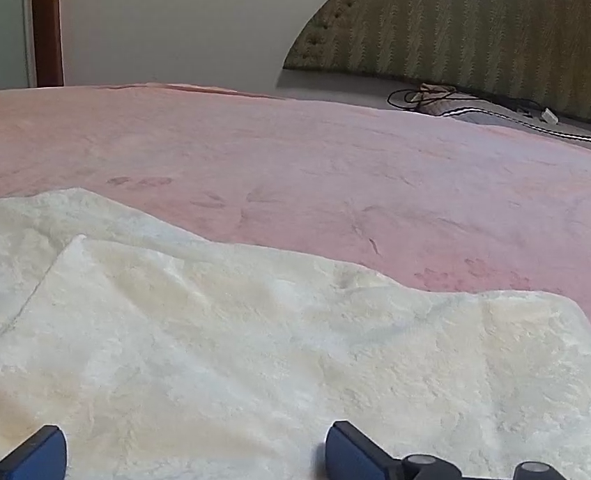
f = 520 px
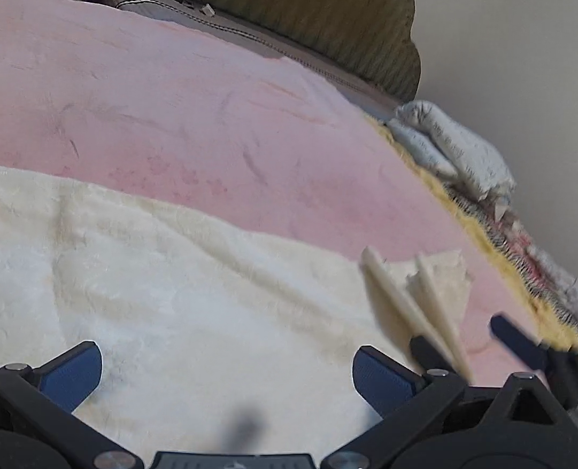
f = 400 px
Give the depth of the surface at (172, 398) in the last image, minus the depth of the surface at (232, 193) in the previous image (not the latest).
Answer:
-8.0 in.
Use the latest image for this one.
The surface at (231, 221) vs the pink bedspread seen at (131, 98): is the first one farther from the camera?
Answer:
Nope.
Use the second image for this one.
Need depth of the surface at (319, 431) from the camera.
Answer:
7.4 in.
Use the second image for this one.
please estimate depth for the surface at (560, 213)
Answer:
64.5 in.
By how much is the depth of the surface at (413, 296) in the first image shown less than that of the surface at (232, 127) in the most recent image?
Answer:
8.7 in.
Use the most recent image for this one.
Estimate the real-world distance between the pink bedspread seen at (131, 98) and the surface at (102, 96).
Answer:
1.3 in.
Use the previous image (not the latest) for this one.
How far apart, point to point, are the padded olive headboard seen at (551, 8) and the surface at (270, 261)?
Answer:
56.0 in.
